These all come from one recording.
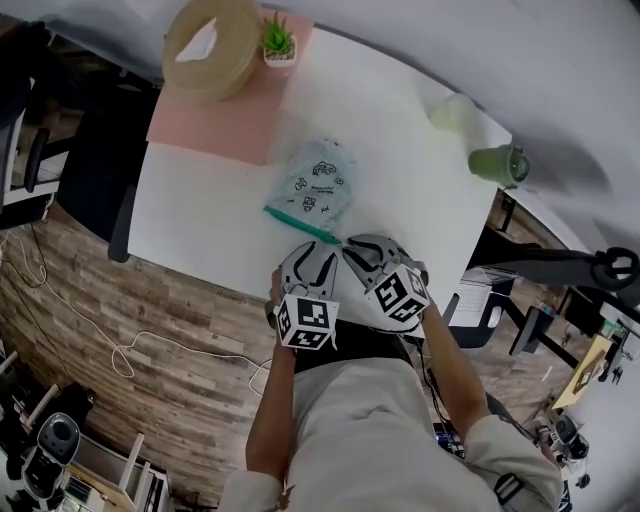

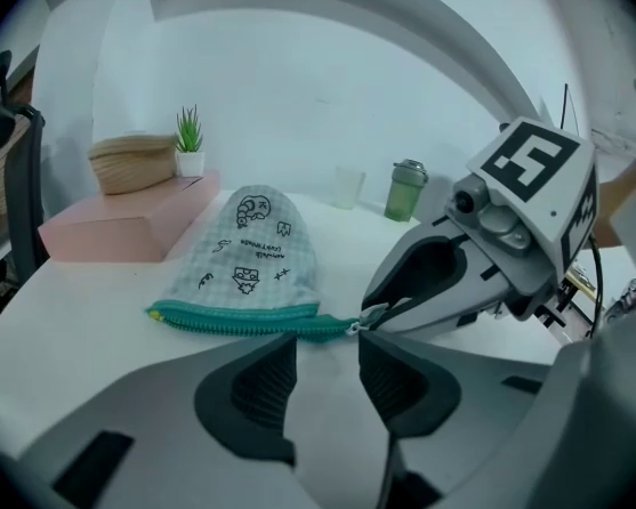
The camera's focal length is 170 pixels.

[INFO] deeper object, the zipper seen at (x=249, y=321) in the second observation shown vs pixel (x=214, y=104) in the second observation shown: pixel (x=214, y=104) in the second observation shown
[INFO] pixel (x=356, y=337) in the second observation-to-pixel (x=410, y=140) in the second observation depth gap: 37.4 cm
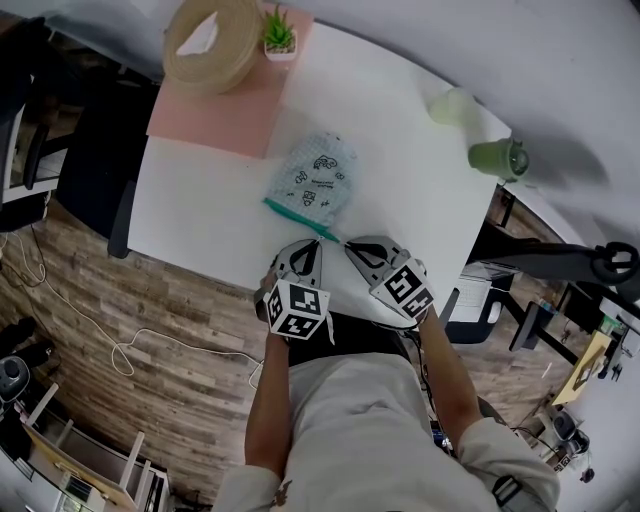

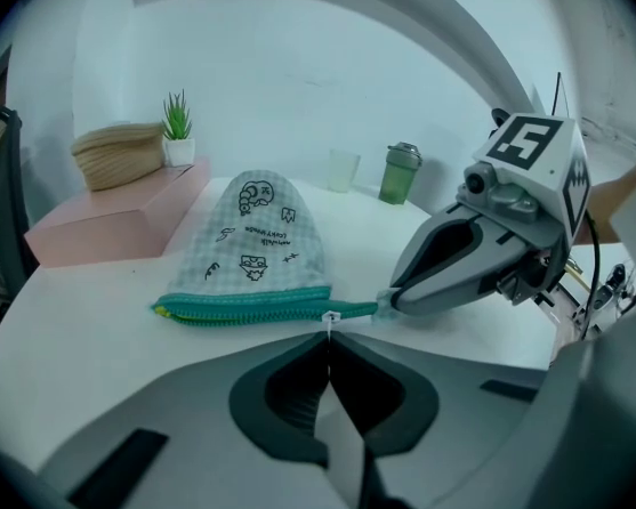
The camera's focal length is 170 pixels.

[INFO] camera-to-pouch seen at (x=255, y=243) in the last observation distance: 16.3 cm
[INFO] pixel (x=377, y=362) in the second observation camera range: 7.7 cm
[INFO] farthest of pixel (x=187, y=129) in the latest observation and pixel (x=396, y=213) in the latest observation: pixel (x=396, y=213) in the latest observation
